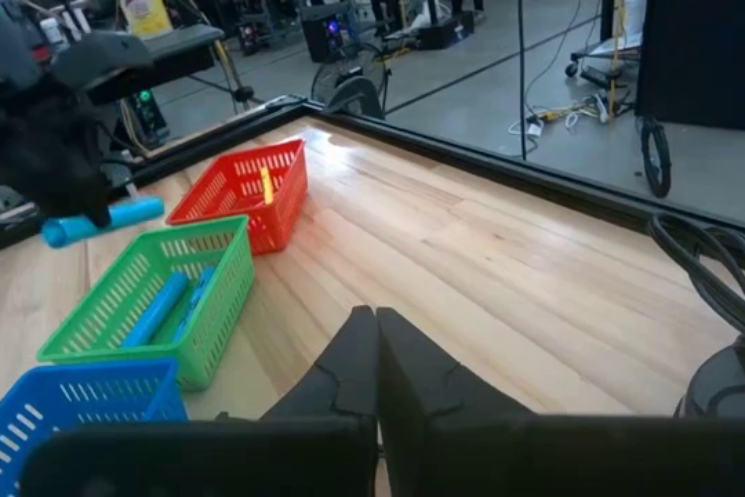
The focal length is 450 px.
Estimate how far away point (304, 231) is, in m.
0.451
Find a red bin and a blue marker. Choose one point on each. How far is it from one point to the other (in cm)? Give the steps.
Red bin: at (226, 193), depth ≈ 52.6 cm
Blue marker: at (66, 229), depth ≈ 28.9 cm
Difference in the image plane ≈ 7.3 cm
Depth difference = 52.6 − 28.9 = 23.7 cm
Total distance = √(difference in the image plane² + depth difference²) = √(7.3² + 23.7²) = 24.8 cm
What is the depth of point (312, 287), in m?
0.373
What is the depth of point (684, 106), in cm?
195.5
